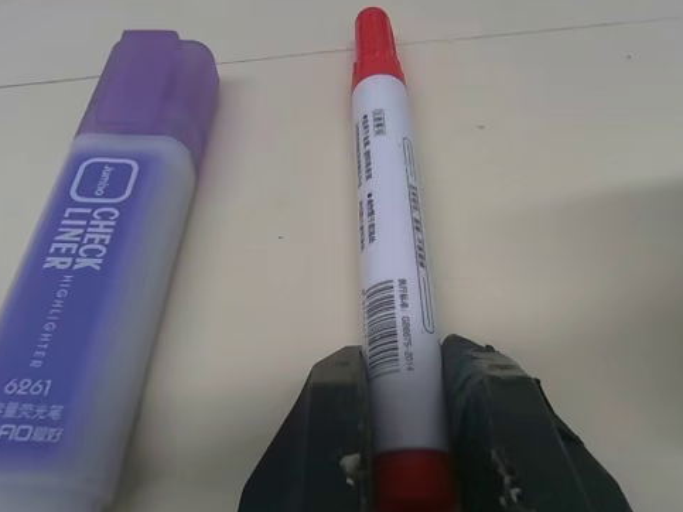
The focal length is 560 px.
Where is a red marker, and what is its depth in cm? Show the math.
Pixel: (396, 270)
Endpoints: (360, 266), (429, 260)
Size in the image = √((429 − 360)² + (266 − 260)²) = 69 px
Actual size ≈ 1.3 cm
Depth = focal length × actual size / size in the image = 560 × 1.3 / 69 = 10.6 cm
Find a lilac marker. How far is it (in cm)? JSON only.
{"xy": [67, 324], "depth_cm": 9.1}
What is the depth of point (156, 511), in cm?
9.5
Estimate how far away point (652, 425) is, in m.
0.100
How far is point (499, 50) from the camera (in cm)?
16.6
